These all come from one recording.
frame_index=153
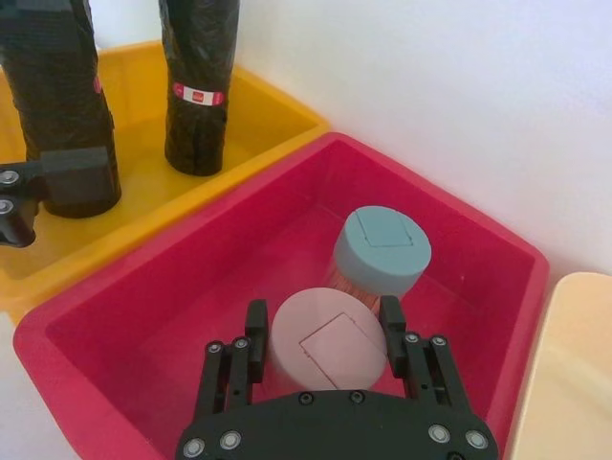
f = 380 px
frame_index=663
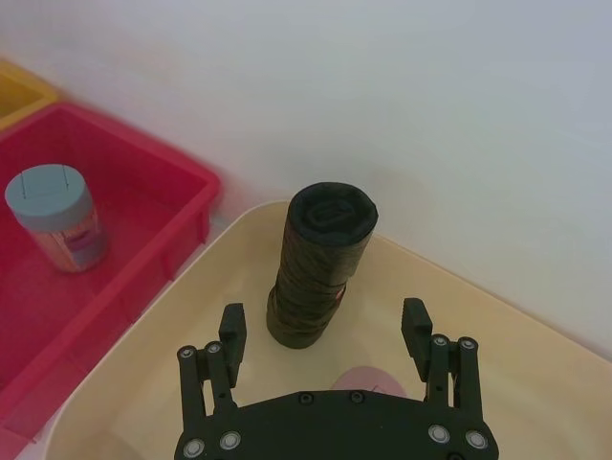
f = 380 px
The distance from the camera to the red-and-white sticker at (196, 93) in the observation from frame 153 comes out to 25.3 centimeters.
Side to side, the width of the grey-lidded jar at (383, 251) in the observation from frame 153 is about 4.4 centimeters.
